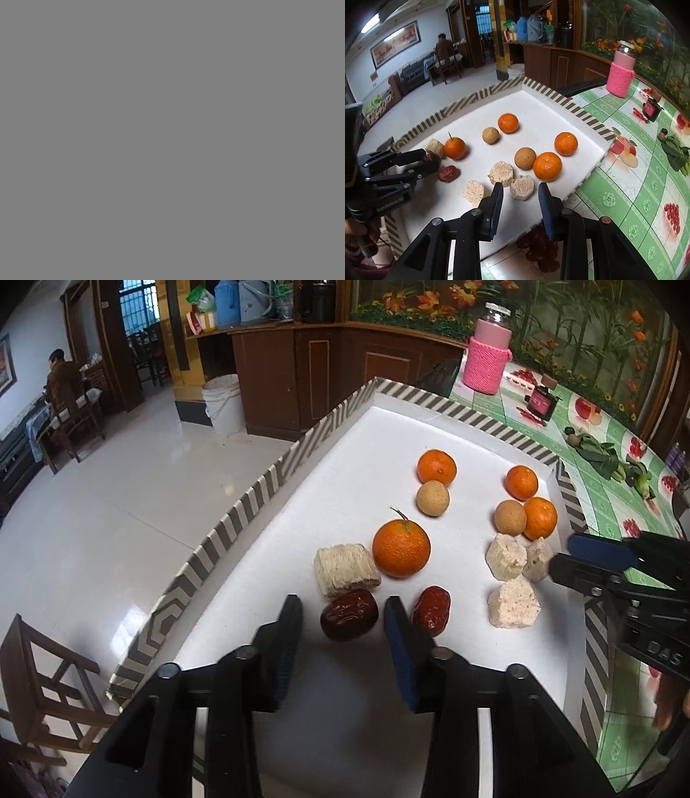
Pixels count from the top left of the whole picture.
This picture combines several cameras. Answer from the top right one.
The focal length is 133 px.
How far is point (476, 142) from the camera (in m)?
0.20
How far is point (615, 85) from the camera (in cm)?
28.6
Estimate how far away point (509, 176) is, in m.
0.15
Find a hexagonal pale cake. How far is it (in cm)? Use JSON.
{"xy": [522, 187], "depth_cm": 13.7}
